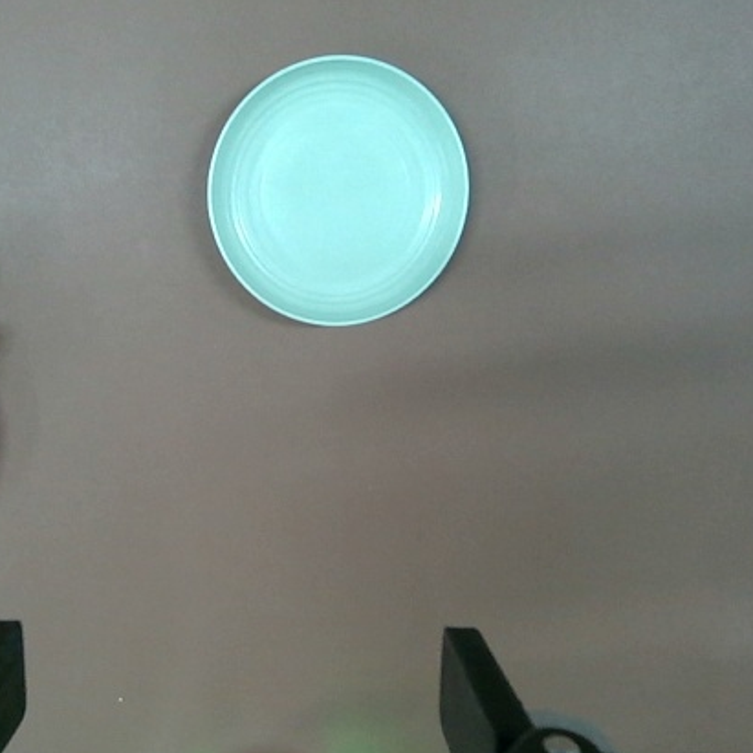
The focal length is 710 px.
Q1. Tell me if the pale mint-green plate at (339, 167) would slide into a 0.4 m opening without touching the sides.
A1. yes

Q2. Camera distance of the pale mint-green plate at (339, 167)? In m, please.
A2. roughly 0.553 m

